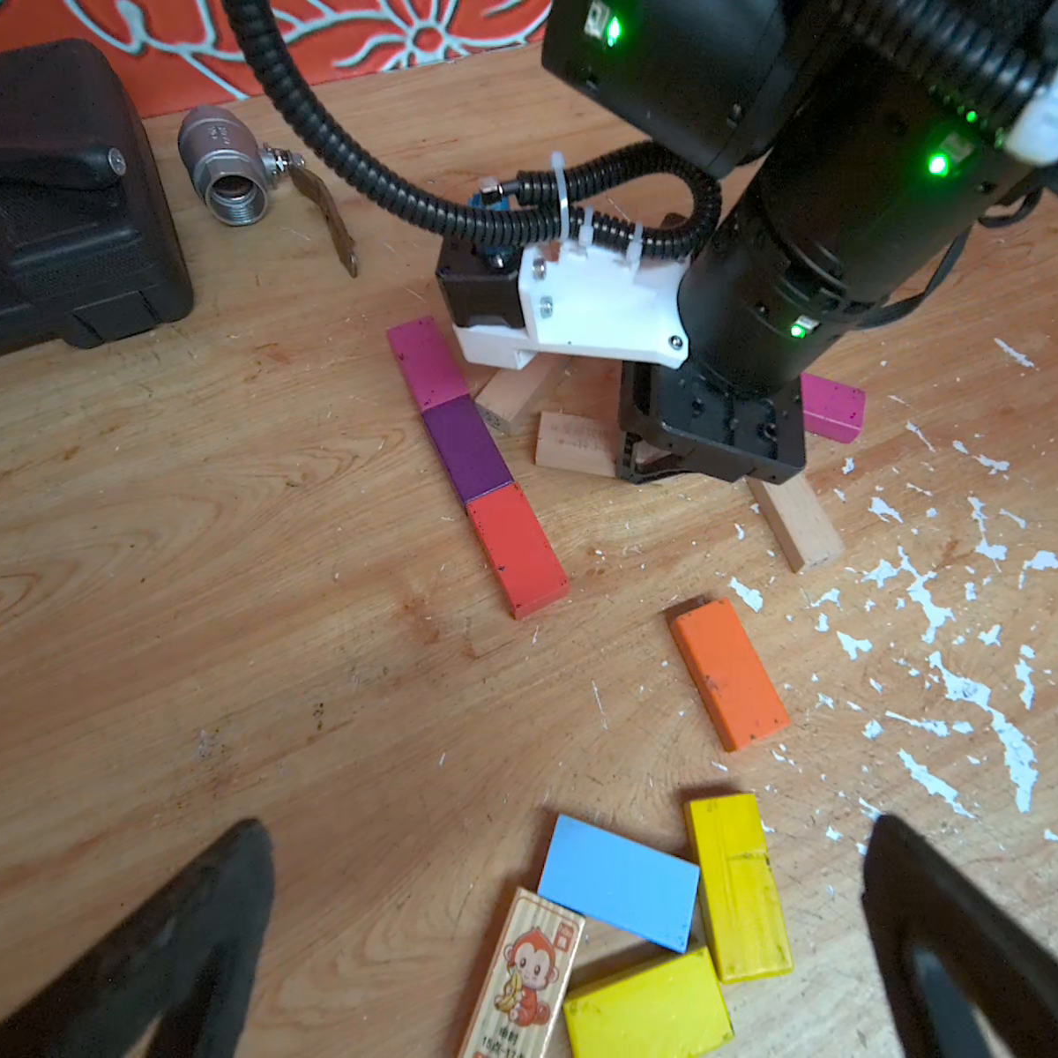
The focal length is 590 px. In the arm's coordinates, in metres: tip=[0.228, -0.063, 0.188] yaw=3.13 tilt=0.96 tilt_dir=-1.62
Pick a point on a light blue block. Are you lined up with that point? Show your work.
Light blue block: at (618, 880)
Where the gripper would land if lowered straight down: (550, 850)
Error right in the picture ≈ 0.027 m
Error up in the picture ≈ -0.010 m
Picture right, in the arm's axes = (cos(yaw), sin(yaw)) = (cos(3.13), sin(3.13)) = (-1.000, 0.012)
Picture up, in the arm's axes = (-sin(yaw), cos(yaw)) = (-0.012, -1.000)
Move = error right · picture right + error up · picture up = 0.027 · (-1.000, 0.012) + (-0.010) · (-0.012, -1.000) = (-0.027, 0.010) m
Goal = tip + move = (0.228, -0.063) + (-0.027, 0.010) = (0.201, -0.053) m
Distance to move = √((-0.027)² + 0.010²) = 0.029 m
Lined up (within 0.02 m)? 0.029 ≥ 0.02, so no
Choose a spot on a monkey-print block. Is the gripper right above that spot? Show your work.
Monkey-print block: at (524, 975)
Where the gripper would land if lowered straight down: (550, 850)
Error right in the picture ≈ -0.010 m
Error up in the picture ≈ -0.038 m
Picture right, in the arm's axes = (cos(yaw), sin(yaw)) = (cos(3.13), sin(3.13)) = (-1.000, 0.012)
Picture up, in the arm's axes = (-sin(yaw), cos(yaw)) = (-0.012, -1.000)
Move = error right · picture right + error up · picture up = -0.010 · (-1.000, 0.012) + (-0.038) · (-0.012, -1.000) = (0.010, 0.038) m
Goal = tip + move = (0.228, -0.063) + (0.010, 0.038) = (0.238, -0.025) m
Distance to move = √(0.010² + 0.038²) = 0.039 m
Lined up (within 0.02 m)? 0.039 ≥ 0.02, so no
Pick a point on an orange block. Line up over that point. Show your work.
Orange block: at (728, 673)
Where the gripper would land if lowered straight down: (550, 850)
Error right in the picture ≈ 0.081 m
Error up in the picture ≈ 0.067 m
Picture right, in the arm's axes = (cos(yaw), sin(yaw)) = (cos(3.13), sin(3.13)) = (-1.000, 0.012)
Picture up, in the arm's axes = (-sin(yaw), cos(yaw)) = (-0.012, -1.000)
Move = error right · picture right + error up · picture up = 0.081 · (-1.000, 0.012) + 0.067 · (-0.012, -1.000) = (-0.082, -0.066) m
Goal = tip + move = (0.228, -0.063) + (-0.082, -0.066) = (0.146, -0.129) m
Distance to move = √((-0.082)² + (-0.066)²) = 0.105 m
Lined up to begin with (within 0.02 m)? 0.105 ≥ 0.02, so no
